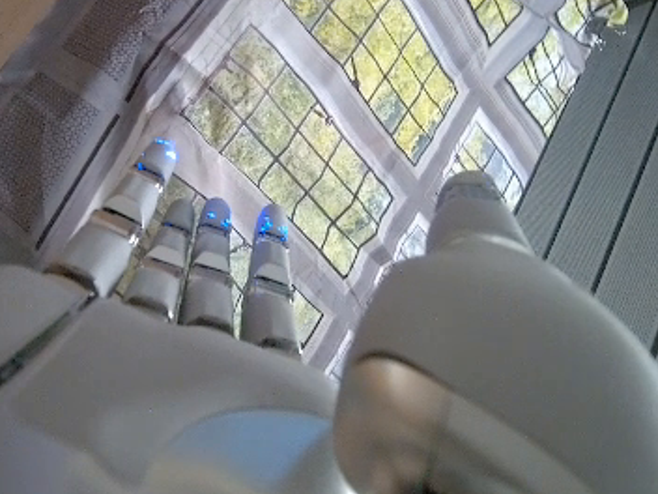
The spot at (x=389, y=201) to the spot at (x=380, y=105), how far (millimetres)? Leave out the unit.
143
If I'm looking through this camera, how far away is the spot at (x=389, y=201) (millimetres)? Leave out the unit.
718
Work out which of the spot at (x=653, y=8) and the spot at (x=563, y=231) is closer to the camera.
spot at (x=563, y=231)
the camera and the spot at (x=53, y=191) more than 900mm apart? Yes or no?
no
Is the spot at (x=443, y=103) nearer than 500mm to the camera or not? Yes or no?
no
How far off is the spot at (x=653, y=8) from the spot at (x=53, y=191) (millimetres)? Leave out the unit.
2512
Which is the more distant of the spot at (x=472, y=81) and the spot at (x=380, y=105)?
spot at (x=472, y=81)
